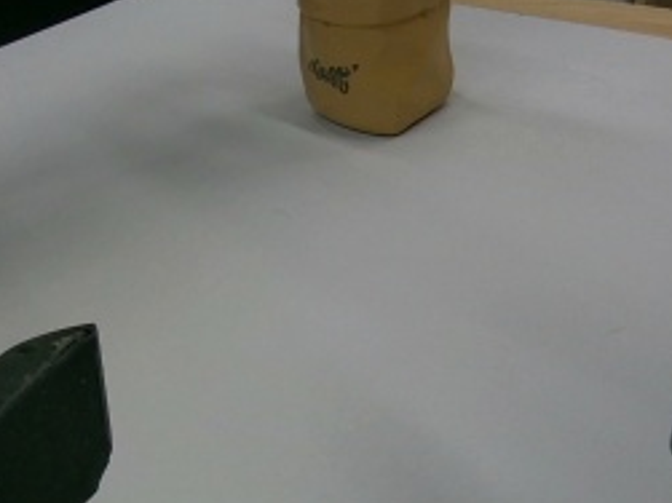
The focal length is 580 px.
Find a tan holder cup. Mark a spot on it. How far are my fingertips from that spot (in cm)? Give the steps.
Where the fingertips would meet: pixel (382, 338), depth ≈ 11.2 cm
Tan holder cup: pixel (376, 57), depth ≈ 28.0 cm
Ahead = object depth - fingertip depth = 28.0 - 11.2 = 16.8 cm
Right of the fingertips ≈ 1.0 cm
Down from the fingertips ≈ -12.6 cm
Straight-line distance = sqrt(ahead^2 + right^2 + down^2) = sqrt(16.8^2 + 1.0^2 + (-12.6)^2) = 21.0 cm
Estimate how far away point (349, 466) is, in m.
0.174
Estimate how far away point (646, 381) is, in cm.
17.8
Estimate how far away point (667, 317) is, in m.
0.194
